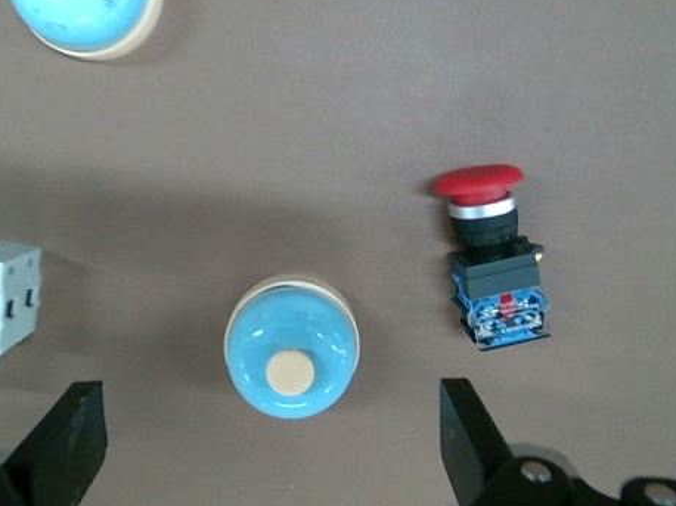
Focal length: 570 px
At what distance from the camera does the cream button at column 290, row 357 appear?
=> Roughly 239 mm
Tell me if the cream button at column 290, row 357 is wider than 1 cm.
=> Yes
